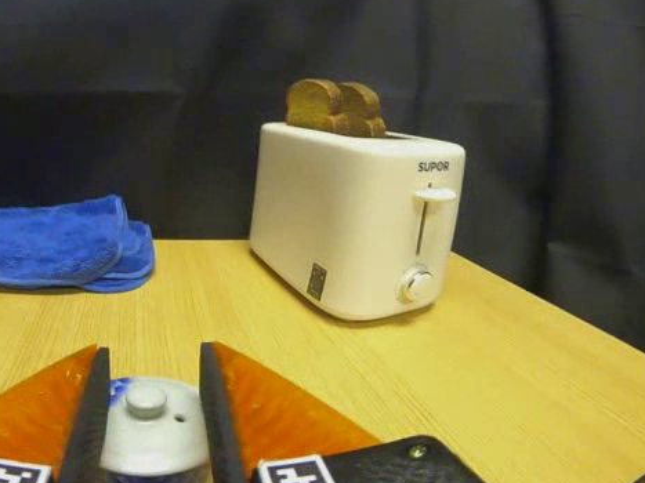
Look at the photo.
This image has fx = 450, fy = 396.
How far away from the viewer does the lidded teapot at <151, 458> sit?
A) 57 mm
B) 31 mm
C) 107 mm
C) 107 mm
Which one is closer to the lens, the spot at <7, 454> or the spot at <395, 60>, in this image?
A) the spot at <7, 454>
B) the spot at <395, 60>
A) the spot at <7, 454>
What's the depth of the spot at <209, 133> in this frame?
A) 2279 mm
B) 486 mm
C) 1052 mm
B) 486 mm
Determine whether the spot at <321, 55> is positioned at a distance of less than 1000 mm from the camera.
A) No
B) Yes
B) Yes
